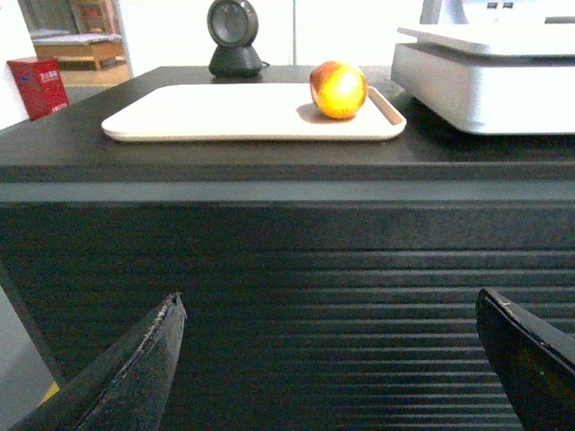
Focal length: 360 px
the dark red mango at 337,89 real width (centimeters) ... 6.0
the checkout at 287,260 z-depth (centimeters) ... 34.4
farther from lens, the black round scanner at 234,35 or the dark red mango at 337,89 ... black round scanner
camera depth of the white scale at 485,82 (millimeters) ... 296
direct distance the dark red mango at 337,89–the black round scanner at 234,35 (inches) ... 14.8
